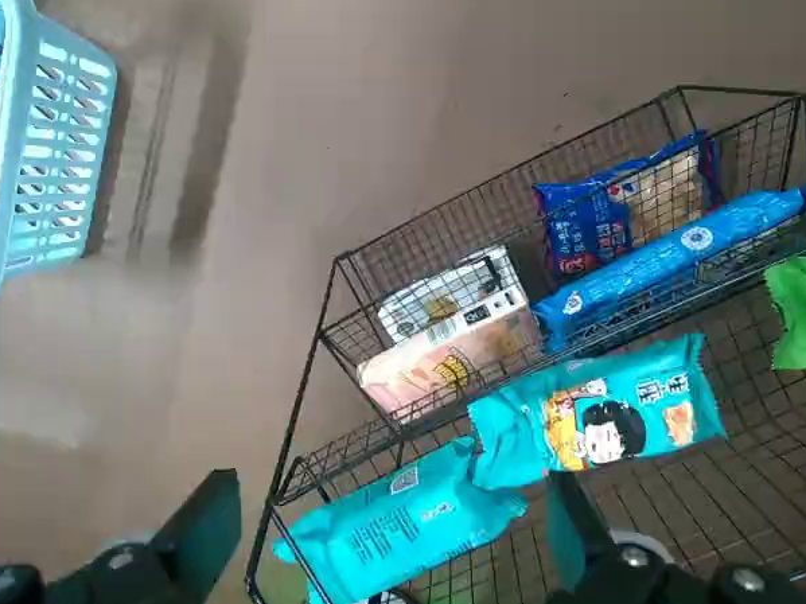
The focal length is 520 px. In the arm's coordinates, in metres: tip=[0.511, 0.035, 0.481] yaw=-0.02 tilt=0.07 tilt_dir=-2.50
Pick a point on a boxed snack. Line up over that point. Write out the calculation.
Boxed snack: pixel (446, 331)
Going straight down, the gripper lands at: (439, 281)
Gap right in the picture ≈ 0.009 m
Gap up in the picture ≈ -0.021 m
Picture right, in the arm's axes = (cos(yaw), sin(yaw)) = (cos(-0.02), sin(-0.02)) = (1.000, -0.020)
Picture up, in the arm's axes = (-sin(yaw), cos(yaw)) = (0.020, 1.000)
Move = gap right × picture right + gap up × picture up = 0.009 × (1.000, -0.020) + (-0.021) × (0.020, 1.000) = (0.009, -0.021) m
New position = tip + move = (0.511, 0.035) + (0.009, -0.021) = (0.520, 0.014) m
Length of the move = √(0.009² + (-0.021)²) = 0.023 m
Lined up before moving (within 0.02 m)? 0.023 ≥ 0.02, so no
